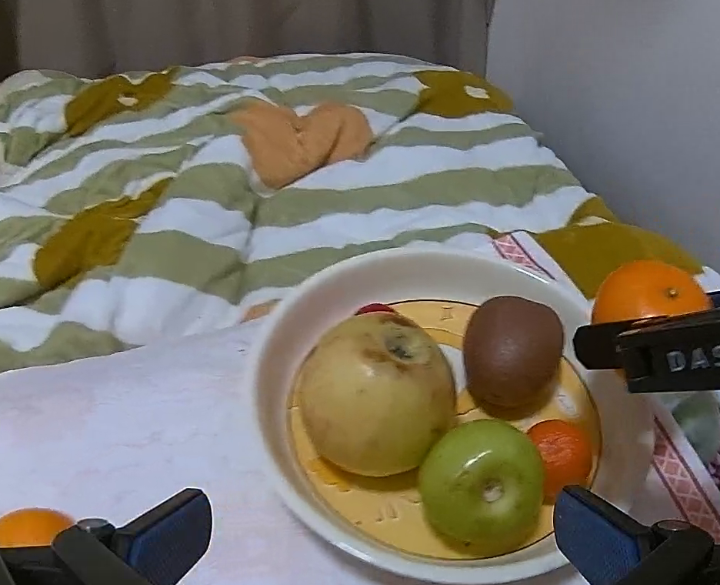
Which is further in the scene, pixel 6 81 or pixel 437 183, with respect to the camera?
pixel 6 81

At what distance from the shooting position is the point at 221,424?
28.0cm

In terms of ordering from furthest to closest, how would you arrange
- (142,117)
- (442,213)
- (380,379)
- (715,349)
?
1. (142,117)
2. (442,213)
3. (380,379)
4. (715,349)

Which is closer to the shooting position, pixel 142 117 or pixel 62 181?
pixel 62 181

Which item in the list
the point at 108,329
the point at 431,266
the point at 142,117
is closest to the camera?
the point at 431,266

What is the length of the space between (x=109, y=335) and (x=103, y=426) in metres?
0.273

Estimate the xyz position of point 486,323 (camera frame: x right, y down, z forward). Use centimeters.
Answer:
(6.3, 1.5, 28.4)

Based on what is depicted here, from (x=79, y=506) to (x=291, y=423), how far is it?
11.5 cm

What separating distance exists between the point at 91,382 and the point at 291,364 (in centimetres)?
12.1

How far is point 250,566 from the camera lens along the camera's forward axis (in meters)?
0.226

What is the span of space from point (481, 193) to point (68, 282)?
548mm

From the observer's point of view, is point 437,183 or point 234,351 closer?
point 234,351

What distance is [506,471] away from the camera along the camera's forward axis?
0.206 m

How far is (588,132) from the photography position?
3.267 ft

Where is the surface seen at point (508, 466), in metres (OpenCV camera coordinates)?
(0.057, 0.066, 0.206)

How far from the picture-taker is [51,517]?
197 millimetres

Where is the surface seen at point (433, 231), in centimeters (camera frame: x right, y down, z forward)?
(8.8, -7.5, 69.0)

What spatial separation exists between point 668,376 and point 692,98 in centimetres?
78.2

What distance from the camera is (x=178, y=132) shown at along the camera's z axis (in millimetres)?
876

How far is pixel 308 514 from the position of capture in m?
0.211

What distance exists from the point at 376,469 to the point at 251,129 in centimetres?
66.7

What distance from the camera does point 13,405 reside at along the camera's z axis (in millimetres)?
286

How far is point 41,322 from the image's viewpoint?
584mm
